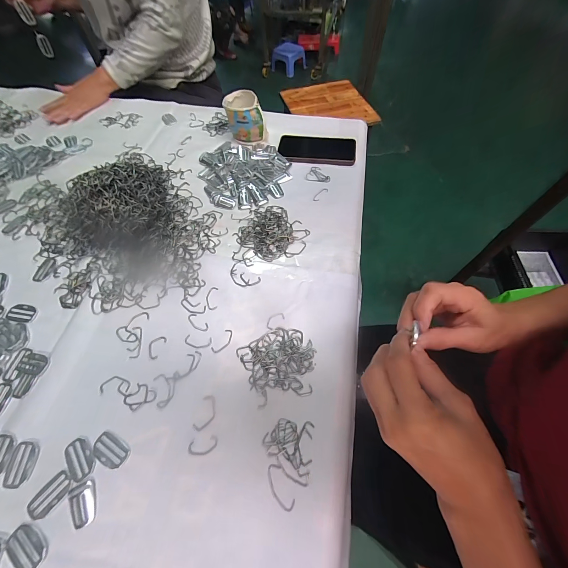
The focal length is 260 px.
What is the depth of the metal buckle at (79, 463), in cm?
31.1
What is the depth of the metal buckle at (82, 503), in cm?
29.1
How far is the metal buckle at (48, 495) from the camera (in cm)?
29.6
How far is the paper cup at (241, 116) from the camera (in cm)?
58.6
